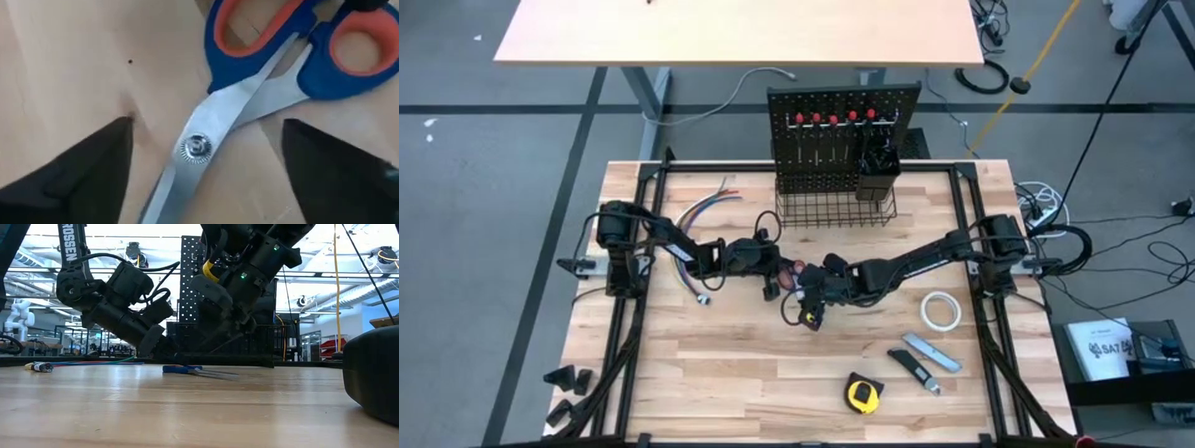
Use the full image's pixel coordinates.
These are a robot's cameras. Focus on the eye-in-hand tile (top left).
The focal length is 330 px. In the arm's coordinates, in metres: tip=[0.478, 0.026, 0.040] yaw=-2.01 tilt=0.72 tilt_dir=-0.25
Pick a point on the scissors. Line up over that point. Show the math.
Scissors: at (243, 98)
Spot straight below the gripper: (211, 140)
Offset right in the picture ~ 0.014 m
Offset up in the picture ~ 0.018 m
Picture right, in the arm's axes = (cos(yaw), sin(yaw)) = (cos(-2.01), sin(-2.01)) = (-0.425, -0.905)
Picture up, in the arm's axes = (-sin(yaw), cos(yaw)) = (0.905, -0.425)
Move = offset right * picture right + offset up * picture up = 0.014 * (-0.425, -0.905) + 0.018 * (0.905, -0.425) = (0.010, -0.020) m
Goal = tip + move = (0.478, 0.026) + (0.010, -0.020) = (0.488, 0.006) m
Length of the move = sqrt(0.010**2 + (-0.020)**2) = 0.022 m
Already lined up (within 0.02 m)? 0.022 >= 0.02, so no
